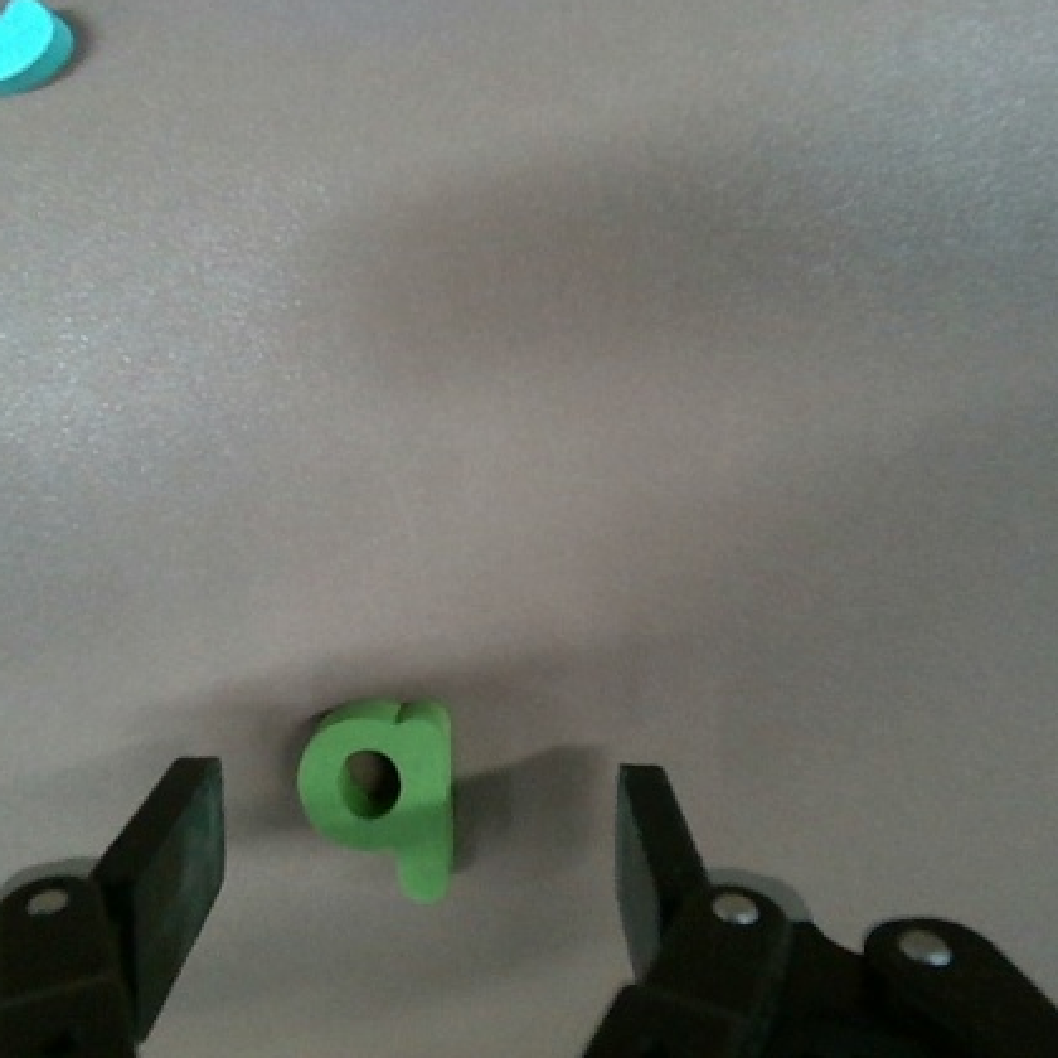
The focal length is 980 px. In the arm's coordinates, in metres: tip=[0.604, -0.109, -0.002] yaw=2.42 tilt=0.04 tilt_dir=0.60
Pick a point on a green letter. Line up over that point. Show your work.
Green letter: at (376, 784)
Where the gripper would land: (417, 833)
Error right in the picture ≈ -0.007 m
Error up in the picture ≈ 0.007 m
Picture right, in the arm's axes = (cos(yaw), sin(yaw)) = (cos(2.42), sin(2.42)) = (-0.751, 0.661)
Picture up, in the arm's axes = (-sin(yaw), cos(yaw)) = (-0.661, -0.751)
Move = error right · picture right + error up · picture up = -0.007 · (-0.751, 0.661) + 0.007 · (-0.661, -0.751) = (0.001, -0.010) m
Target = tip + move = (0.604, -0.109) + (0.001, -0.010) = (0.605, -0.119) m
Length of the move = √(0.001² + (-0.010)²) = 0.010 m
Already lined up (within 0.02 m)? 0.010 < 0.02, so yes
